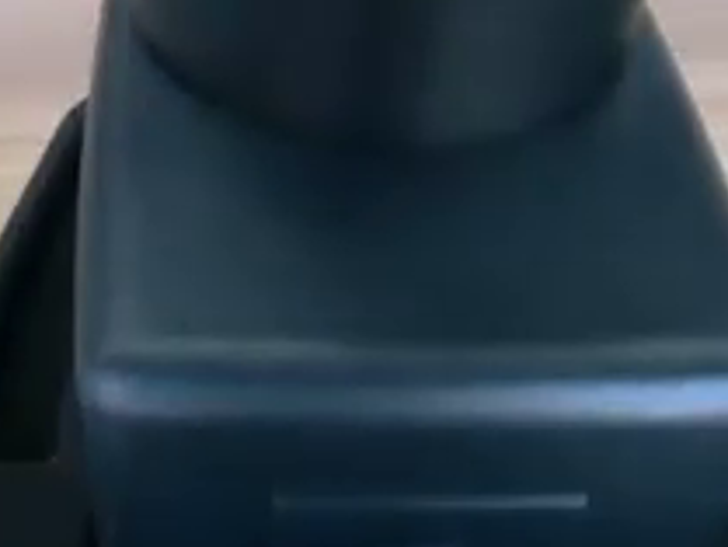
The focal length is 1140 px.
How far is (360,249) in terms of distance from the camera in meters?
0.07

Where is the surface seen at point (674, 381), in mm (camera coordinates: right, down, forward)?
(16, 6, 63)

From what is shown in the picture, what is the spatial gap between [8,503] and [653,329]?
0.04 metres

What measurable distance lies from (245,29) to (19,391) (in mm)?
34

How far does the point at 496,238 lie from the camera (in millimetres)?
67

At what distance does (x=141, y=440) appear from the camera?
0.201 feet

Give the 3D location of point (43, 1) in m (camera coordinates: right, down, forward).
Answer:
(-0.105, -0.089, 0.356)

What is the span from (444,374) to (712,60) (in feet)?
0.90

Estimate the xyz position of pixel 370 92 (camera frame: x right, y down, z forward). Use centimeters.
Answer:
(0.0, -1.1, 6.9)

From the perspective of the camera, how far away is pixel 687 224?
0.229 ft

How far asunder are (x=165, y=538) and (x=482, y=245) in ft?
0.08

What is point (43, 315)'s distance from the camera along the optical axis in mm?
88

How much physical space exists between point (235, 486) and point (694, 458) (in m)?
0.03

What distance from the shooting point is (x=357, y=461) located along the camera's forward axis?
63 millimetres

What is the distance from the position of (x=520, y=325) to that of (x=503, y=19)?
0.060 ft

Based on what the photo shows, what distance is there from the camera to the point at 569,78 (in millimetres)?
73

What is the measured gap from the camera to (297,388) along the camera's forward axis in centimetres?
6.1

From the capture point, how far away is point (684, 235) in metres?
0.07
